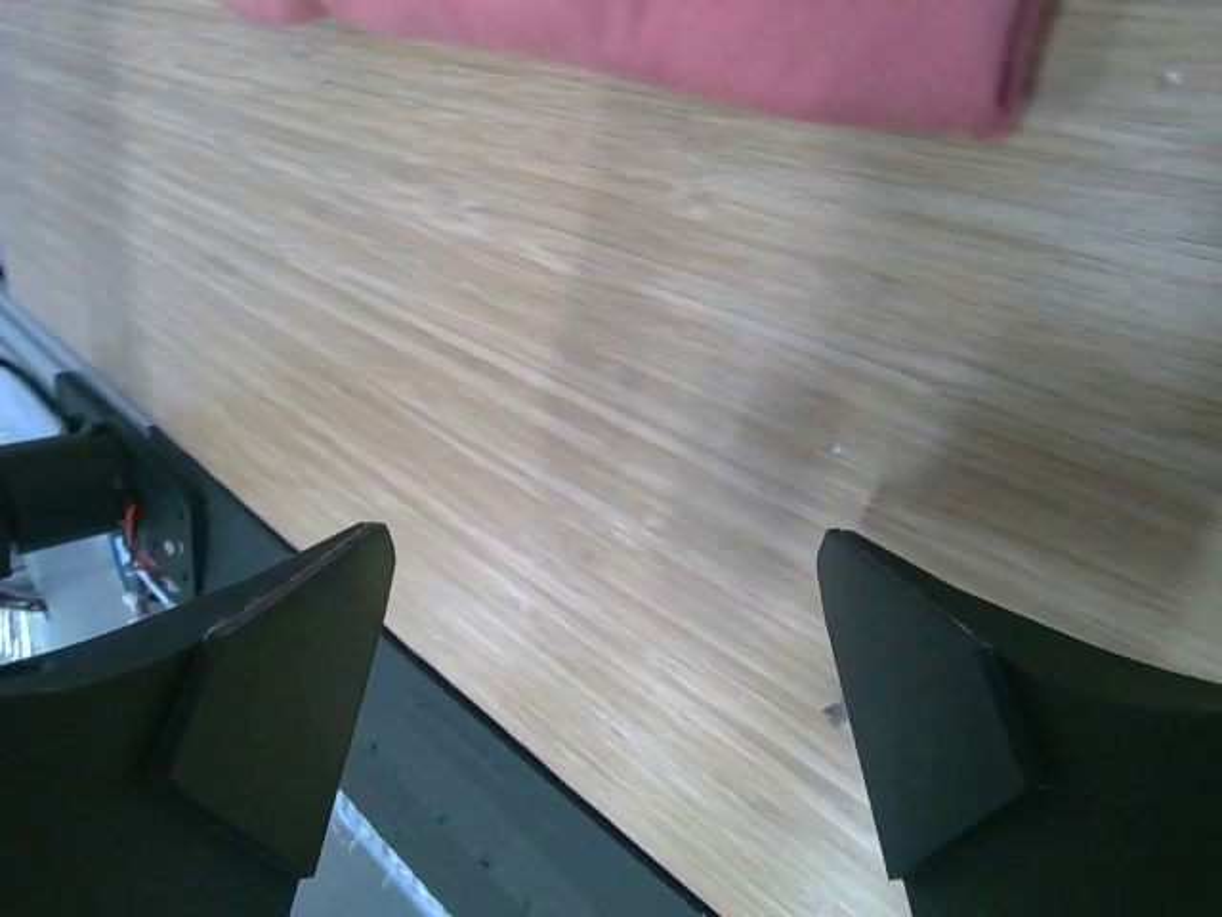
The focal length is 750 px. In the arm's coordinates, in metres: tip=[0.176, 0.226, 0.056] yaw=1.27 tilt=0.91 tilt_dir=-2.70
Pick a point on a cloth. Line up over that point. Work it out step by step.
Cloth: at (909, 65)
Going straight down, the gripper lands at: (723, 497)
Offset right in the image ~ 0.038 m
Offset up in the image ~ 0.090 m
Image right, in the arm's axes = (cos(yaw), sin(yaw)) = (cos(1.27), sin(1.27)) = (0.296, 0.955)
Image up, in the arm's axes = (-sin(yaw), cos(yaw)) = (-0.955, 0.296)
Move = offset right * image right + offset up * image up = 0.038 * (0.296, 0.955) + 0.090 * (-0.955, 0.296) = (-0.075, 0.063) m
Goal = tip + move = (0.176, 0.226) + (-0.075, 0.063) = (0.101, 0.289) m
Length of the move = sqrt((-0.075)**2 + 0.063**2) = 0.098 m
Lined up already (within 0.02 m)? 0.098 >= 0.02, so no
